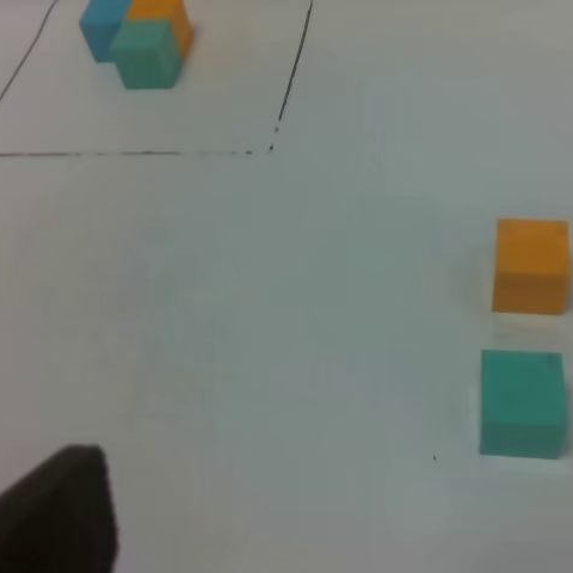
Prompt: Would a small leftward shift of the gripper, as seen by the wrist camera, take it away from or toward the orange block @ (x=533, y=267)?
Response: Away from

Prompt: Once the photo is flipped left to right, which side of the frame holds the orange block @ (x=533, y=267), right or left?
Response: Left

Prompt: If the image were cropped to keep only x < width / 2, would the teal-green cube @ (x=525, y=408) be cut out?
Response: Yes

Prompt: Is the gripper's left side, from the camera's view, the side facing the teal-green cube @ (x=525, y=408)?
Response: No

